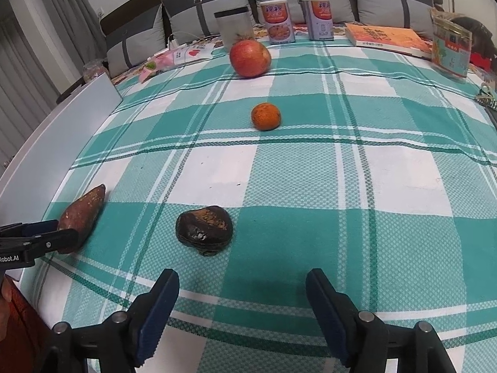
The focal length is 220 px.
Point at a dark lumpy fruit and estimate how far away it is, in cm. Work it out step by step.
Pixel: (204, 229)
Edge pixels: (177, 238), (233, 226)
Span in the image = sqrt((233 - 177)^2 + (238 - 226)^2) = 57 px
True span: about 4.0 cm
Distance from the camera = focal length * true span / span in the image = 220 * 4.0 / 57 = 15.4 cm
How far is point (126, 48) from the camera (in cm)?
106.8
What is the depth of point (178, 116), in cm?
29.3
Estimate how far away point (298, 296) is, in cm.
12.5
